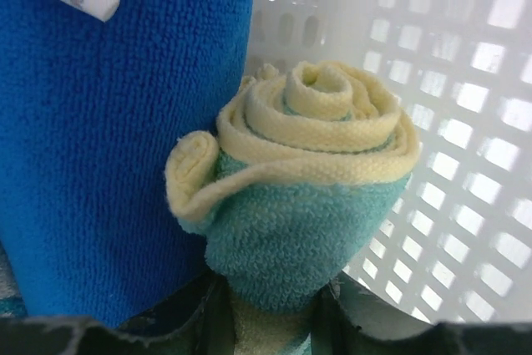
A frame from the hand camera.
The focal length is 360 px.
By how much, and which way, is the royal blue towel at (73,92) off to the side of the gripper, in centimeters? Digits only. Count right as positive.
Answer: -4.4
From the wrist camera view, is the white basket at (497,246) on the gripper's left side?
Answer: no
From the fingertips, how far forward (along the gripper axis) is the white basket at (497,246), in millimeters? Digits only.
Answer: 45
